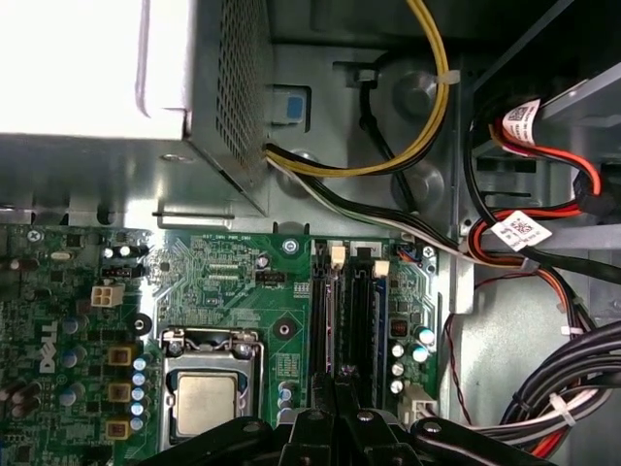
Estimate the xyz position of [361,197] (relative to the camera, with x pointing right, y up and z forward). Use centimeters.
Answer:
(2.9, 2.3, 21.4)

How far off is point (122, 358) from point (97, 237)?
64 mm

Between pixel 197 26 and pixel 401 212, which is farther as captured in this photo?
pixel 401 212

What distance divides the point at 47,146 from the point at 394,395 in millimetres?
180

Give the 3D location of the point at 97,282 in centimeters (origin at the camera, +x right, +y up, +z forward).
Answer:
(-11.0, -2.3, 19.8)

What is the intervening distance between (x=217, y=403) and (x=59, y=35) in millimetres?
176

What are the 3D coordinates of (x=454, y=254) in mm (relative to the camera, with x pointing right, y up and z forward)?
(73, -8, 194)

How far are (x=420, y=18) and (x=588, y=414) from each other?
15.9 centimetres

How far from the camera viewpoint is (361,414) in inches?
4.39

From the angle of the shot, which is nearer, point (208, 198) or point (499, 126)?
point (208, 198)

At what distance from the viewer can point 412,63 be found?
0.714ft

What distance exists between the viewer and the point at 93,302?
187mm

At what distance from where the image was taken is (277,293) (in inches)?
7.93

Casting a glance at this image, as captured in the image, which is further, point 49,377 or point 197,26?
point 49,377

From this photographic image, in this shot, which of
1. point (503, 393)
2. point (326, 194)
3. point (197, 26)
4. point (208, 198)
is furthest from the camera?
point (503, 393)

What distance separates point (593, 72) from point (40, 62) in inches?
5.96

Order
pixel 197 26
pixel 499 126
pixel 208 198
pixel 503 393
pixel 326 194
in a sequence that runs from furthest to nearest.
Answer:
pixel 503 393 > pixel 326 194 > pixel 499 126 > pixel 208 198 > pixel 197 26

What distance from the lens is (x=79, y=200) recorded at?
0.161m

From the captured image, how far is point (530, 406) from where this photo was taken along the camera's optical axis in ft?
0.513

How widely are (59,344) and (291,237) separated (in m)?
0.132

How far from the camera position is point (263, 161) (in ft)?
0.592

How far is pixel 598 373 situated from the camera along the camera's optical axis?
5.79 inches

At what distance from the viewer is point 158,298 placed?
20.0cm
